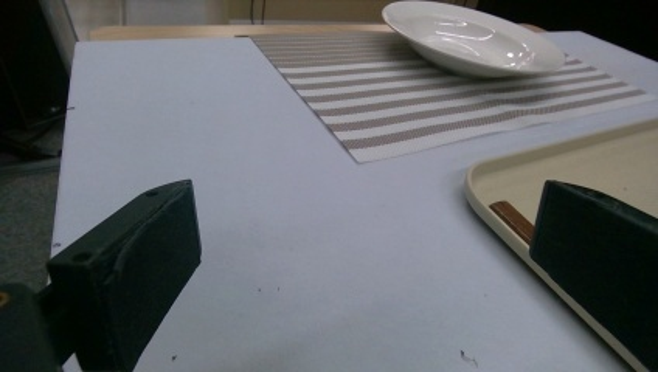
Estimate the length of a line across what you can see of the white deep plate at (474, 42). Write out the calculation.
Real size ≈ 19.7 cm
Edges: (383, 18), (558, 67)
Size in the image = √((558 - 383)² + (67 - 18)²) = 182 px
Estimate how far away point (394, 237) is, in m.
0.19
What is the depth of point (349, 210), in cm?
19.9
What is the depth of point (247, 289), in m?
0.15
